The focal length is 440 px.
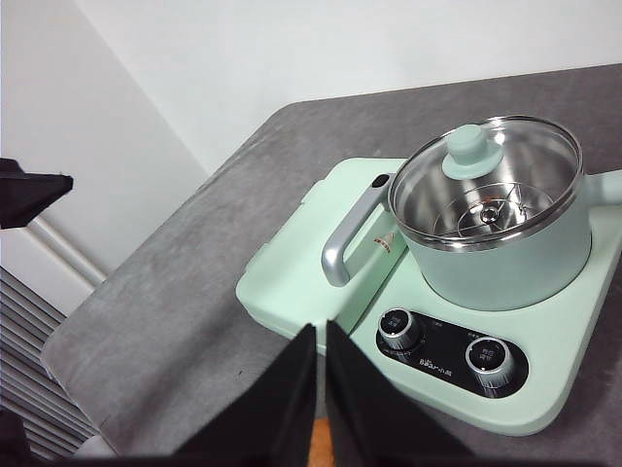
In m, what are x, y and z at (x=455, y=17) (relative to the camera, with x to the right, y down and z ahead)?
(0.223, -0.352, 0.721)

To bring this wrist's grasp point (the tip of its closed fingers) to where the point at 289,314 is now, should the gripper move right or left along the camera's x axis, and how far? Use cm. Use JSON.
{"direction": "left", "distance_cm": 3.2}

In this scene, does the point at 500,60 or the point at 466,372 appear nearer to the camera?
the point at 466,372

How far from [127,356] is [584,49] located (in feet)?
2.719

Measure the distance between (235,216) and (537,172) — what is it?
60.5cm

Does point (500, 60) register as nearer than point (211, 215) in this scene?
Yes

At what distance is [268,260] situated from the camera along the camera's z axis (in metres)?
0.541

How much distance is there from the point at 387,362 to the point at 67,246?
4.095ft

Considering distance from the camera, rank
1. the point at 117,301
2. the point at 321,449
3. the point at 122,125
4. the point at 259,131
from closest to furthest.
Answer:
the point at 321,449 → the point at 117,301 → the point at 259,131 → the point at 122,125

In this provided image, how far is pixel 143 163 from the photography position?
1424mm

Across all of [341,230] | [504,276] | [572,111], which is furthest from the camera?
[572,111]

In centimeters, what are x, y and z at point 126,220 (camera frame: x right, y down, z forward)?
(-62.3, -3.8, 142.8)

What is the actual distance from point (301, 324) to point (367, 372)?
35.7 cm

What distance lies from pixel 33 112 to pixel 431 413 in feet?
4.210

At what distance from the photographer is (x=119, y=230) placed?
1419 mm

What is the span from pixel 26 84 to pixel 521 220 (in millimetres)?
1312

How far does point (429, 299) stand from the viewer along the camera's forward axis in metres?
0.426

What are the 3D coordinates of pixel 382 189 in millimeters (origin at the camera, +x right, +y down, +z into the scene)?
(67, -45, 464)

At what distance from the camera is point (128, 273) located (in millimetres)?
887

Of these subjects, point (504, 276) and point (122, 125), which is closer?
point (504, 276)

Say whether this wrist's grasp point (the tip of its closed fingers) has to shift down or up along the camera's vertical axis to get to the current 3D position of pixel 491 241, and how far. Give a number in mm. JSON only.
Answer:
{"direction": "up", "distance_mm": 22}

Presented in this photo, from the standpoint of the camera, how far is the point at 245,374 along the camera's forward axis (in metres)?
0.545

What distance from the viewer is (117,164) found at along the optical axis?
1373 millimetres

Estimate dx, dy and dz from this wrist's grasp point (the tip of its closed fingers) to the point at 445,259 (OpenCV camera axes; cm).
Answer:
(10.4, -0.7, 24.0)

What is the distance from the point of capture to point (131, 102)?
53.39 inches

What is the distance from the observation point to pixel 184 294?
2.423ft

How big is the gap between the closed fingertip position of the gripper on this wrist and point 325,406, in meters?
0.366
